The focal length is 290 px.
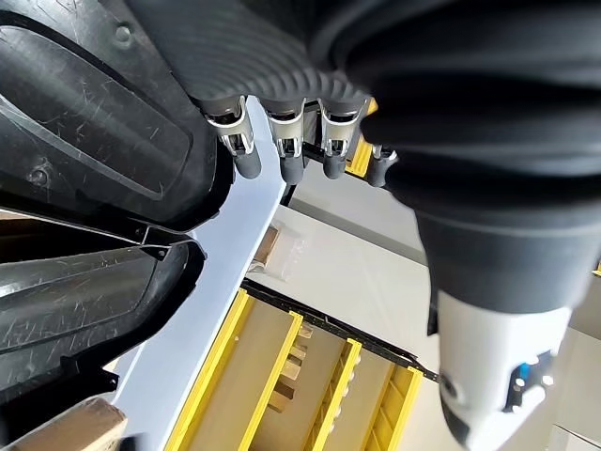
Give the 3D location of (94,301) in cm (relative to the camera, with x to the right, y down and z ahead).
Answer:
(-21.0, 5.8, 29.1)

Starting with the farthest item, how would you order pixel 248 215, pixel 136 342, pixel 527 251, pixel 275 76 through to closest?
pixel 248 215, pixel 136 342, pixel 275 76, pixel 527 251

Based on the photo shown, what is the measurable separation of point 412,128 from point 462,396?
0.279ft

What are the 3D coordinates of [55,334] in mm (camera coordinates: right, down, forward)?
(-227, 83, 265)

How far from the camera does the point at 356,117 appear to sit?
142 mm

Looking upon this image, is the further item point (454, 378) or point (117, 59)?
point (117, 59)

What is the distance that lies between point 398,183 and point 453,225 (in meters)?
0.017

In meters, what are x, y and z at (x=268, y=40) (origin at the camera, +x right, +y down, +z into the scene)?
(-0.010, -0.051, 0.075)

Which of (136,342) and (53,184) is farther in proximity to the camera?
(136,342)

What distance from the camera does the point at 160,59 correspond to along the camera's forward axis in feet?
0.848

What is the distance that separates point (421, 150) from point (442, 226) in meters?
0.019

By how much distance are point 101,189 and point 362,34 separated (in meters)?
0.275

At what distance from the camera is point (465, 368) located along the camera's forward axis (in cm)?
8.9

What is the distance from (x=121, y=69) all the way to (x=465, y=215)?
0.281 m

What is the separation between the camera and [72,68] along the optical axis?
203mm

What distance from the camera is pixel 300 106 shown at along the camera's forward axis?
132mm

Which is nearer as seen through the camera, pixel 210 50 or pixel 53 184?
pixel 210 50

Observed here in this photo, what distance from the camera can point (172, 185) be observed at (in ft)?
1.081

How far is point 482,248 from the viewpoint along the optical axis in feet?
0.216

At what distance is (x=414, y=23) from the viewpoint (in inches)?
2.06

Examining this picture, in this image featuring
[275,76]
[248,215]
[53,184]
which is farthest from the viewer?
[248,215]

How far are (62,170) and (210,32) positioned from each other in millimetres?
218

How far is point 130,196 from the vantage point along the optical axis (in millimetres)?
286
